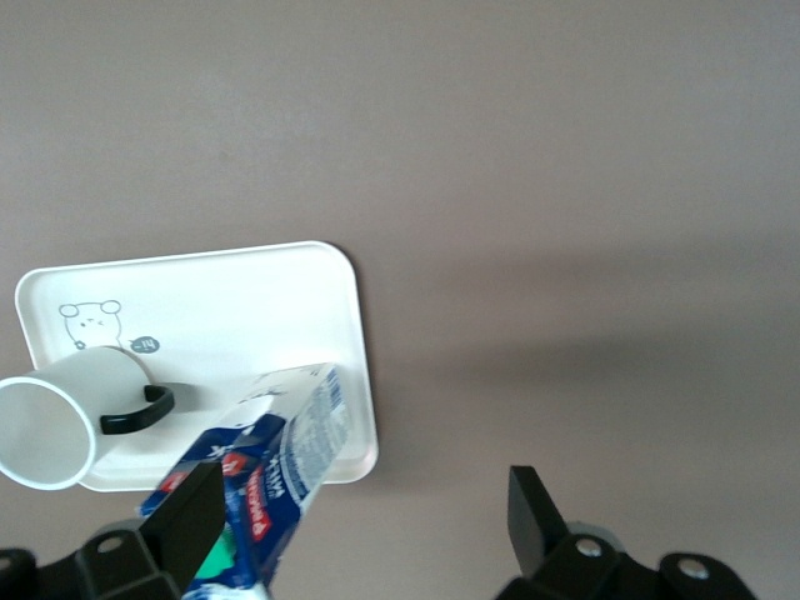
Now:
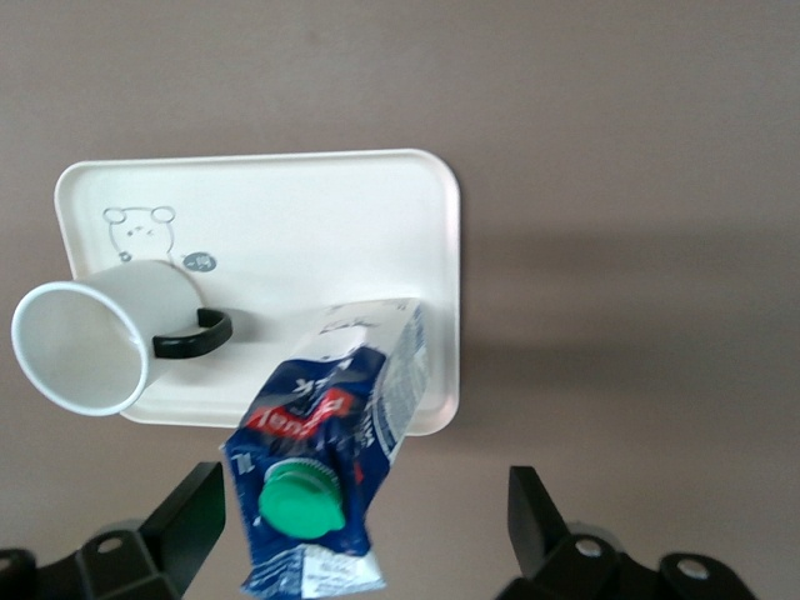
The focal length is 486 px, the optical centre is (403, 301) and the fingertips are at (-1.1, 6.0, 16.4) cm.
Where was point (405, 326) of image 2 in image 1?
[314, 390]
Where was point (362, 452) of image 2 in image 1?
[270, 502]
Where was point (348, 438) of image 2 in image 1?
[234, 493]
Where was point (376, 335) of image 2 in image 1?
[281, 402]
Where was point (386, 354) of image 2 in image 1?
[287, 418]
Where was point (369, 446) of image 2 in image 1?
[278, 497]
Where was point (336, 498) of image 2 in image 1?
[228, 544]
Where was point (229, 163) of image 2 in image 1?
[163, 261]
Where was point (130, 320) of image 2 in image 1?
[77, 404]
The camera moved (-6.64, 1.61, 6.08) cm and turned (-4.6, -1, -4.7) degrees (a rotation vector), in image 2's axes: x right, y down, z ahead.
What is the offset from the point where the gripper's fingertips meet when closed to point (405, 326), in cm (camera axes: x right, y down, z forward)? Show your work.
Match in image 1: (314, 390)
Lens distortion: small
With the camera's turn undone = (314, 390) rotated by (4.6, 1, 4.7) degrees = (318, 343)
Shift in x = 318 - 405 = -87 px
Pixels from centre = 318 - 403 = -85 px
Depth = (focal length × move right - pixels from centre × move ahead) / shift = (486 × (-6.64) - (-85) × 6.08) / (-87) = (-3227.04 - (-516.8)) / (-87) = -2710.24 / (-87) = 31.2 cm
Right of the camera = (x - centre x) × depth / focal length = (405 - 403) × 31.2 / 486 = 0.1 cm
Down from the camera = (y - centre y) × depth / focal length = (326 - 301) × 31.2 / 486 = 1.6 cm
From the fingertips = (right, down, depth) - fingertips = (0.1, 1.6, 31.2) - (-1.1, 6.0, 16.4) = (1.2, -4.4, 14.8) cm
Between the fingers? no
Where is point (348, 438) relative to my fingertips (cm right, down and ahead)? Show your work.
Match in image 1: (234, 493)
Lens distortion: small
With the camera's turn undone = (234, 493) rotated by (4.6, 1, 4.7) degrees = (235, 435)
Shift in x = 235 - 348 = -113 px
Pixels from centre = 235 - 403 = -168 px
Depth = (focal length × move right - pixels from centre × move ahead) / shift = (486 × (-6.64) - (-168) × 6.08) / (-113) = (-3227.04 - (-1021.44)) / (-113) = -2205.6 / (-113) = 19.5 cm
Right of the camera = (x - centre x) × depth / focal length = (348 - 403) × 19.5 / 486 = -2.2 cm
Down from the camera = (y - centre y) × depth / focal length = (438 - 301) × 19.5 / 486 = 5.5 cm
From the fingertips = (right, down, depth) - fingertips = (-2.2, 5.5, 19.5) - (-1.1, 6.0, 16.4) = (-1.1, -0.5, 3.1) cm
Between the fingers? no
